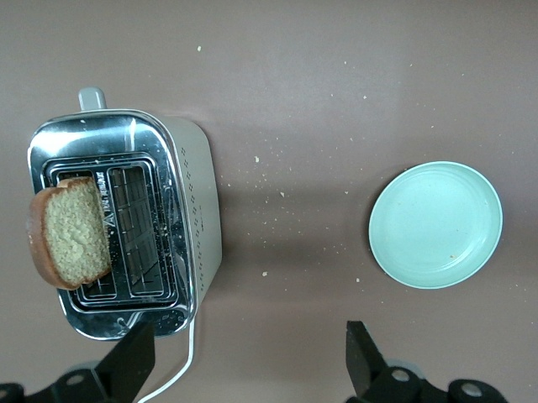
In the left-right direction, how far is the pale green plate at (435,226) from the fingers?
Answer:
Close to 0.264 meters right.
